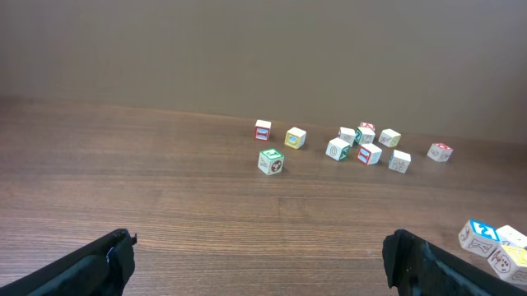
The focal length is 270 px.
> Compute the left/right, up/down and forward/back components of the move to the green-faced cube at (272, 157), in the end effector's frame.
1.3 centimetres to the right, 12.8 centimetres down, 30.5 centimetres forward
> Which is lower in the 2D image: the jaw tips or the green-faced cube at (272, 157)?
The jaw tips
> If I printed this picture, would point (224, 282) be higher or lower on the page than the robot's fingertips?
Lower
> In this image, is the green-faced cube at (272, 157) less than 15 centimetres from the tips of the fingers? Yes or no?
No
